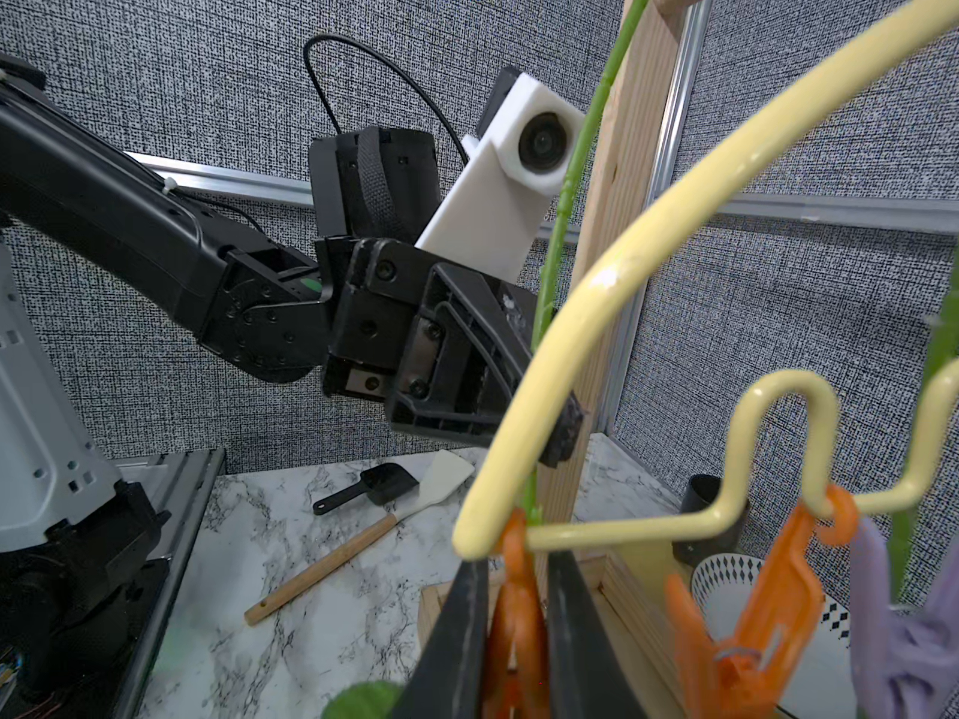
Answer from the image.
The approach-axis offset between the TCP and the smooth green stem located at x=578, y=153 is 0.110 meters.
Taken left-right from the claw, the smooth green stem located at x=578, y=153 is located 0.023 meters to the right.
